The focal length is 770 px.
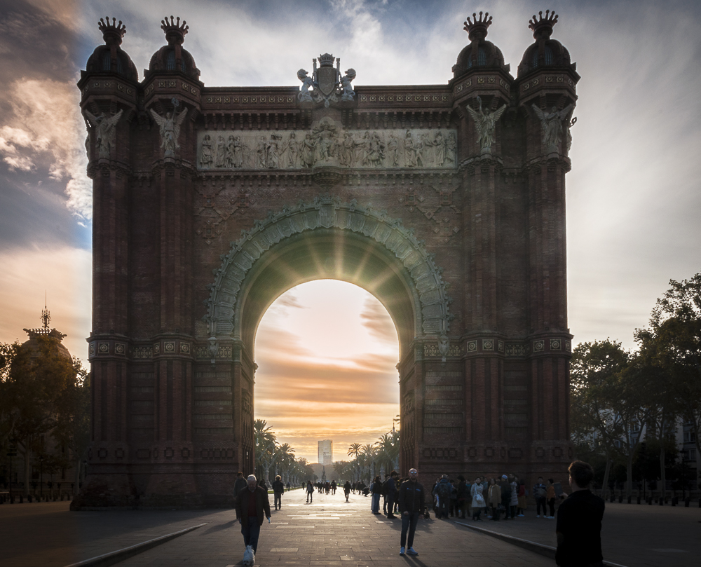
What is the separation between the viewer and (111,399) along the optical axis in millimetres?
32281

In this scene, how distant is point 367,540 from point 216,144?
22341 mm

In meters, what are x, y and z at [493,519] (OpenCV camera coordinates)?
(4.91, 8.13, 26.45)

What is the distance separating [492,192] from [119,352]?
57.6ft

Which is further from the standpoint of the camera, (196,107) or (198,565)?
(196,107)

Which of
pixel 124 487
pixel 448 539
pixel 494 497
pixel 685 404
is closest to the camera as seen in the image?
pixel 448 539

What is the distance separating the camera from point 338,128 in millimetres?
35281

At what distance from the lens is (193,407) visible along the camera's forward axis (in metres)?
33.3

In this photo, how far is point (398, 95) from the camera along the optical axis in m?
35.3

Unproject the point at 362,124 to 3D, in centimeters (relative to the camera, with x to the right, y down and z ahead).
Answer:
(57, -738, 3562)

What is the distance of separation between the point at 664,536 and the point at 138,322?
2307 cm

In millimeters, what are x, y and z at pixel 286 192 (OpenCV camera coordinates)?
(-2937, -4172, 35188)

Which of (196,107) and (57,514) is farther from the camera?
(196,107)

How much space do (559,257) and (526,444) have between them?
319 inches

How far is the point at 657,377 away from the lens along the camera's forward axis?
46031 mm

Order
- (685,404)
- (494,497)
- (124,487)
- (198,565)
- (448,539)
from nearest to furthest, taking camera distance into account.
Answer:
(198,565) → (448,539) → (494,497) → (124,487) → (685,404)

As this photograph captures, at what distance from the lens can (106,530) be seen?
20250mm

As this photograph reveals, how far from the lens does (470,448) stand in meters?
31.7

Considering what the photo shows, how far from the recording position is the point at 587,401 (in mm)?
57719

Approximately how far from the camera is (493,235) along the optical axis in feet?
110

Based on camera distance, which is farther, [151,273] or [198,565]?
[151,273]

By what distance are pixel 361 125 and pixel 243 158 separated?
567 centimetres

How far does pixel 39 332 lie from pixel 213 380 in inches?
1489
